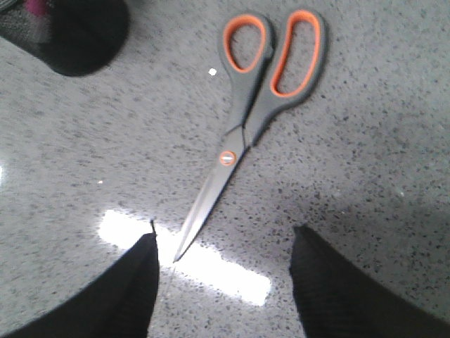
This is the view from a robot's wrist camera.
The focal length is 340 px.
Q: From the fingertips, how far forward (along the gripper axis) is the scissors at (258, 100)?
A: about 140 millimetres
Q: What planar move lines the claw up with the scissors at (258, 100), no forward motion?
A: right 23 millimetres, up 27 millimetres
